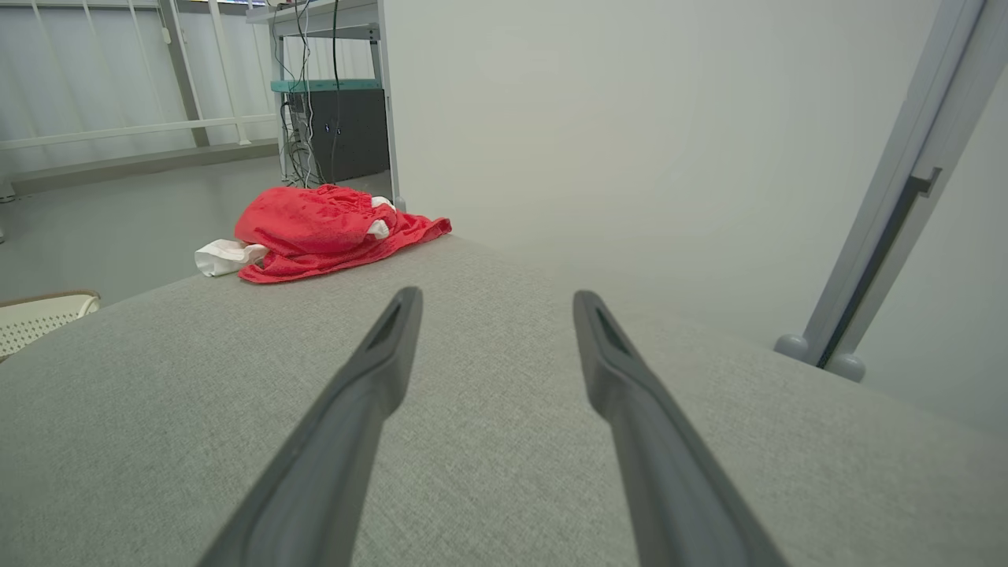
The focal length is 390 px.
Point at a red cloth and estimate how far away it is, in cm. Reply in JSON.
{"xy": [309, 223], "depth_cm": 41.8}
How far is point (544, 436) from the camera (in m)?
0.24
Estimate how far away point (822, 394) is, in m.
0.29
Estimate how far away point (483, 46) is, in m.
0.76
